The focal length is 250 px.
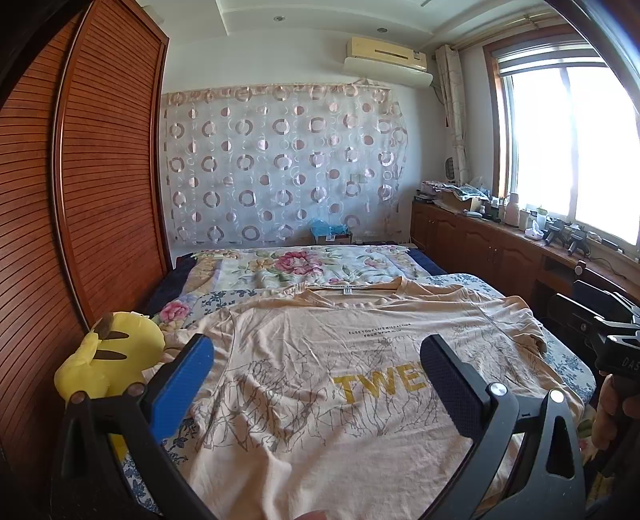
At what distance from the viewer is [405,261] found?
1.39 m

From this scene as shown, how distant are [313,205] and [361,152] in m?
0.65

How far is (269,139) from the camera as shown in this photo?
1.86 metres

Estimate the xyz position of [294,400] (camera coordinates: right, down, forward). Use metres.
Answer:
(-0.027, 0.153, 0.249)

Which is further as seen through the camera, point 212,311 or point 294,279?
point 294,279

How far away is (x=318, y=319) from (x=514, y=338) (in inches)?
13.74

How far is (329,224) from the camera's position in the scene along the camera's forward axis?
221.1 centimetres

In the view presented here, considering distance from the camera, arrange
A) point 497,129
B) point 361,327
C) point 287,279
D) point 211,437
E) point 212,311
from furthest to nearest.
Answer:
point 497,129 > point 287,279 > point 212,311 > point 361,327 > point 211,437

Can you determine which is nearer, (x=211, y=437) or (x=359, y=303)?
(x=211, y=437)

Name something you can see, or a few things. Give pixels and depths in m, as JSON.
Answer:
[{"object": "peach T-shirt", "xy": [320, 360], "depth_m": 0.314}, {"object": "floral bed", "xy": [352, 268], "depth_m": 1.286}]

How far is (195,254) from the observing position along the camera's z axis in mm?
1370

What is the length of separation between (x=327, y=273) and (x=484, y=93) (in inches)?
82.48

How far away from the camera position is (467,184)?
183.5cm

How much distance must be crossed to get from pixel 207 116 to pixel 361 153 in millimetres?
1417

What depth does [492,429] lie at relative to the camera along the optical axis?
1.69 inches

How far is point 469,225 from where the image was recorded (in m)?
1.54

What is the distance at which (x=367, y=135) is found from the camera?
6.437 ft

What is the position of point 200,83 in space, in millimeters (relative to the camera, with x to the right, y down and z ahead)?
(-1050, -1626, 1559)
